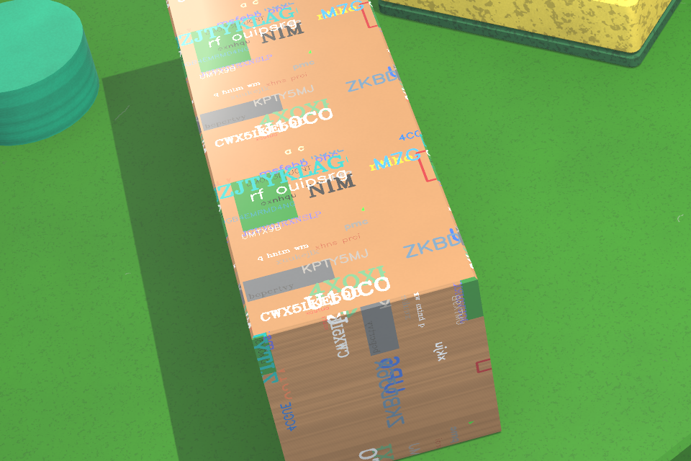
<question>What's the camera's distance to the spot at pixel column 281, row 191 (centimeters)?</question>
<answer>62.8 cm</answer>
<question>What's the distance to the spot at pixel column 425, row 121 from the camera position (centimeters)?</question>
<answer>75.1 cm</answer>
<question>At what distance from the camera does the spot at pixel column 231, row 91 appear (centimeters)?</question>
<answer>66.8 cm</answer>
<question>between the spot at pixel column 611, row 27 and the spot at pixel column 314, row 458 which is further from camera</question>
<answer>the spot at pixel column 611, row 27</answer>
<question>how far the spot at pixel column 281, row 191 from the spot at pixel column 425, row 121
Measure in centimeters.</question>
<answer>13.6 cm</answer>
<question>What distance separates the spot at pixel column 611, row 27 from the spot at pixel column 231, row 91 (centimeters)?</question>
<answer>16.0 cm</answer>
